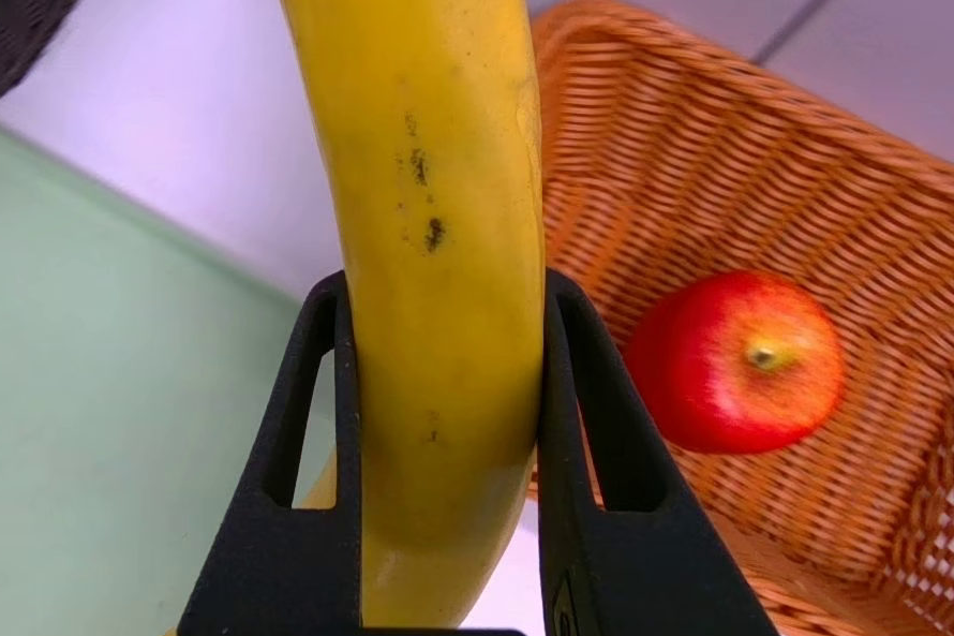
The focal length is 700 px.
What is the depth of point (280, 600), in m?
0.072
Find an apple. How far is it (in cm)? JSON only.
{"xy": [730, 351], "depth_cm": 25.9}
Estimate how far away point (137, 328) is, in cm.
34.4
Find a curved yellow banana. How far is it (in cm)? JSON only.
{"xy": [406, 13], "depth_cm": 8.3}
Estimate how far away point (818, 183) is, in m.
0.293
